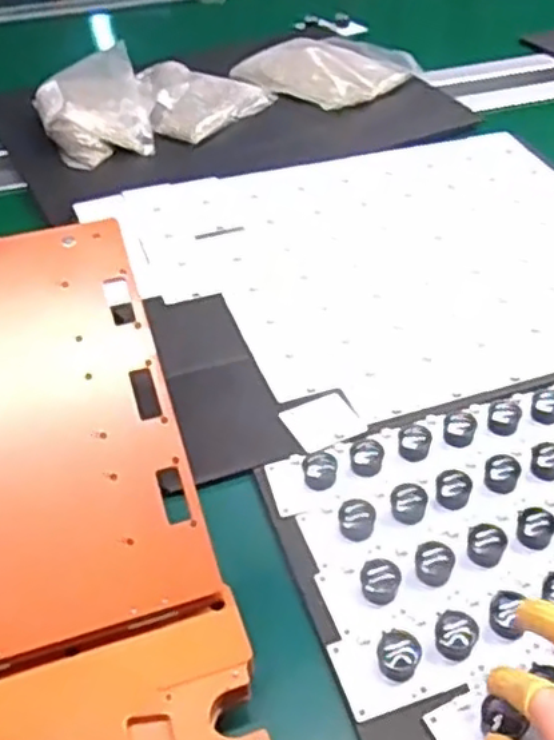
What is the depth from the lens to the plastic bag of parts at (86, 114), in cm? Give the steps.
Opposite edges: (95, 52), (147, 156)
Actual size across the line of sight ≈ 12.8 cm
Size in pixels = √((147 - 95)² + (156 - 52)²) = 116 px
Focal length ≈ 810 px
Depth = focal length · actual size / size in pixels = 810 · 12.8 / 116 = 89.4 cm
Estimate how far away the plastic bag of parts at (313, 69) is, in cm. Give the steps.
Opposite edges: (229, 76), (419, 69)
Actual size across the line of sight ≈ 23.0 cm
Size in pixels = √((419 - 229)² + (76 - 69)²) = 190 px
Depth = focal length · actual size / size in pixels = 810 · 23.0 / 190 = 98.1 cm
